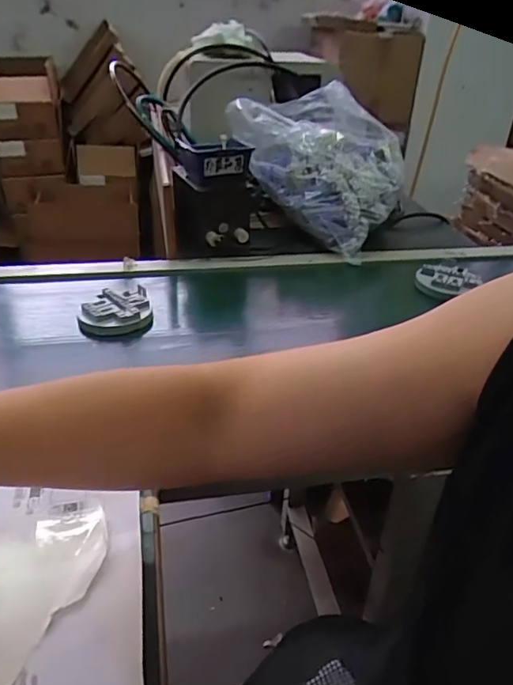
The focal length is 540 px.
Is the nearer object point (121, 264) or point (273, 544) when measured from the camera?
point (121, 264)

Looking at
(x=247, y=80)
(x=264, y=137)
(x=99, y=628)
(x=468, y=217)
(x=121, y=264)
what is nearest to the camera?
(x=99, y=628)

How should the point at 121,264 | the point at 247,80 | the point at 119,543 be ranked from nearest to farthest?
1. the point at 119,543
2. the point at 121,264
3. the point at 247,80

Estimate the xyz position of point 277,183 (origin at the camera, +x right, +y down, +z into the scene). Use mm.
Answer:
(39, -302, 1032)

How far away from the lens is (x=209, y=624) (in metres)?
1.193

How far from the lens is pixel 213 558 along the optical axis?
1269 millimetres

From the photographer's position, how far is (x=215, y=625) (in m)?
1.195

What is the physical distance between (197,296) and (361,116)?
20.55 inches

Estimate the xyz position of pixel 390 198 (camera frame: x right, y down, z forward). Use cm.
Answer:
(25.0, -26.9, 101.6)

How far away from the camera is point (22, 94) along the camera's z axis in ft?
7.579

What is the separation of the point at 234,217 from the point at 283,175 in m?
0.120

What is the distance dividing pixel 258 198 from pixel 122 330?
0.544 metres

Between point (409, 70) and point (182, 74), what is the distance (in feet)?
5.506

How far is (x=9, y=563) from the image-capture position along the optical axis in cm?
41.6

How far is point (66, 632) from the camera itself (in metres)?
0.381

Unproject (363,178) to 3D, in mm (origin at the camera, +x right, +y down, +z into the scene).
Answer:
(194, -299, 987)

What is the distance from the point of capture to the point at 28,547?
0.424 m

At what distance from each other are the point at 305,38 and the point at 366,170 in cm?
194.7

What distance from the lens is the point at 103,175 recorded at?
8.519ft

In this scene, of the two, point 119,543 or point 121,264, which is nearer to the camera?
point 119,543

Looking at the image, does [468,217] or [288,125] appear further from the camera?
[468,217]

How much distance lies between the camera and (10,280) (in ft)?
2.770
